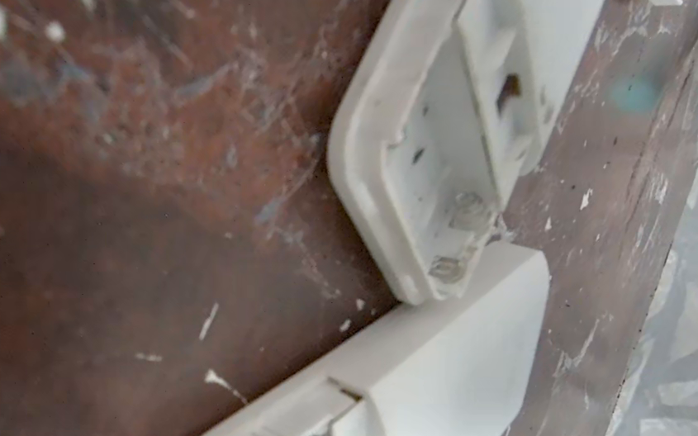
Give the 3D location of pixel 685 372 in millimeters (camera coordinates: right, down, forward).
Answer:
(318, 151, 656)

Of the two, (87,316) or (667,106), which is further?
(667,106)

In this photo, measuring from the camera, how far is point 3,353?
0.052 metres

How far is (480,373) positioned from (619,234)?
9.99 inches

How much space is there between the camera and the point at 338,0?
0.096 m

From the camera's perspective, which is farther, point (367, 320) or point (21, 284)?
point (367, 320)

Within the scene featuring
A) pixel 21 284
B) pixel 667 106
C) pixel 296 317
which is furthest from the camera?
pixel 667 106

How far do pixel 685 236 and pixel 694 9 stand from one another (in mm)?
354

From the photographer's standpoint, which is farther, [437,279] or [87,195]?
[437,279]

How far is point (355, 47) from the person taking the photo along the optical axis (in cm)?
10.3

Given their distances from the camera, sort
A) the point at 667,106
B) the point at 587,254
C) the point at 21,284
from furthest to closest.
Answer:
1. the point at 667,106
2. the point at 587,254
3. the point at 21,284

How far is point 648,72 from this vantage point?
0.323 metres

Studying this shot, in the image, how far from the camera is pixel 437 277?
13.1cm

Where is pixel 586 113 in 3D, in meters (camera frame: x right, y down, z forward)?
(0.080, -0.032, 0.244)

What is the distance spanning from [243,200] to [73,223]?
0.030 meters

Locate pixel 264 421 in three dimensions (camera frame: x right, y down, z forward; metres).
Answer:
(-0.014, 0.031, 0.089)

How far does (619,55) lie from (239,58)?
0.722ft

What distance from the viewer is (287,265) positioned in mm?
97

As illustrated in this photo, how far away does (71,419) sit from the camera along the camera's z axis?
0.061 m

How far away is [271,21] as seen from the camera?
0.083 metres

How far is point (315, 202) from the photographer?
3.98 inches

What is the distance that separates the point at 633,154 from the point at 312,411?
11.68 inches

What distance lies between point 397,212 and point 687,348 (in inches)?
25.67
